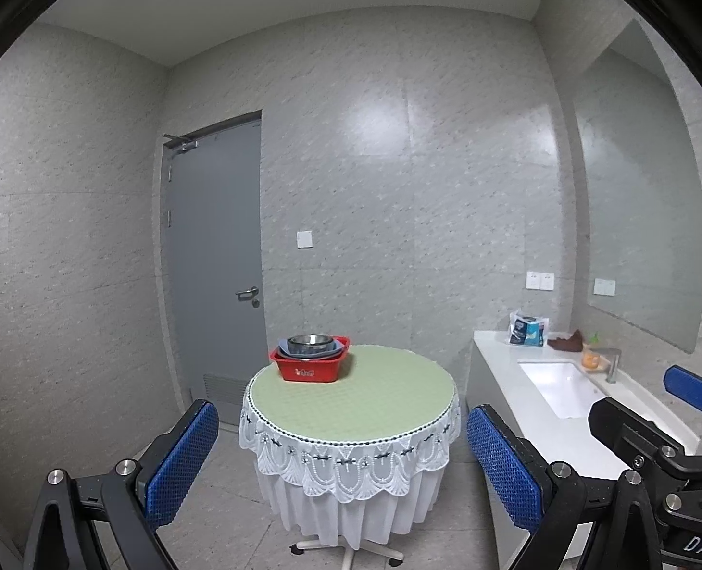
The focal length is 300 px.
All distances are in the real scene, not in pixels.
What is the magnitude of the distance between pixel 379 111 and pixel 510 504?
1738 millimetres

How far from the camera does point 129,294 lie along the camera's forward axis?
1684 mm

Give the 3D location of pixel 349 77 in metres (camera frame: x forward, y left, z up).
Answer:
(1.454, -0.005, 1.237)

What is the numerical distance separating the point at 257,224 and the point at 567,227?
1.80m

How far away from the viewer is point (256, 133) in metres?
1.67

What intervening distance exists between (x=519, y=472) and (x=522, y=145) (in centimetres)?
172.7

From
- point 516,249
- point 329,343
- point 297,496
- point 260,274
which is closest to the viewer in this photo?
point 297,496

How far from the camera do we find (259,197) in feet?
5.56

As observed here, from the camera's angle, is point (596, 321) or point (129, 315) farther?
point (129, 315)

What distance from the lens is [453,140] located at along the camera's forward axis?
1393 mm

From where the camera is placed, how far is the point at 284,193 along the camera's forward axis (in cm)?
164.5

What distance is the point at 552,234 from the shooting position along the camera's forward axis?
1.33m

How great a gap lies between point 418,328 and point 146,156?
90.24 inches

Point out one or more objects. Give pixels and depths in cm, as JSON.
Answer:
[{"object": "shiny steel bowl", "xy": [310, 341], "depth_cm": 93.1}, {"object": "round table", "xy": [355, 396], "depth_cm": 75.9}]

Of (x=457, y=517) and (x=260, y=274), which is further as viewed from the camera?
(x=260, y=274)

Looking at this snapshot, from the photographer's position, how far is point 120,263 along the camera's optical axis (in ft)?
5.29

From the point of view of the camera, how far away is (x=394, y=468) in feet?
1.85

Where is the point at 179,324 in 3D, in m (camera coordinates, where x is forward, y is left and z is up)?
(2.049, 1.344, -0.280)
